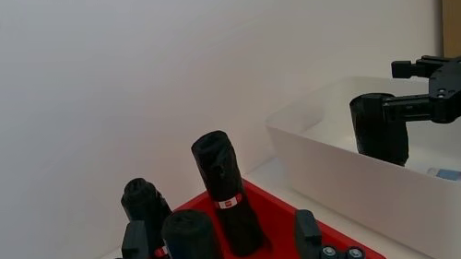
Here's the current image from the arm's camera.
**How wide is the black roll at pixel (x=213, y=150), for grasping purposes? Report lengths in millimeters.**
Around 38 mm

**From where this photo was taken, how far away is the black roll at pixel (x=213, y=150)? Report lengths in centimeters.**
Around 39.2 cm

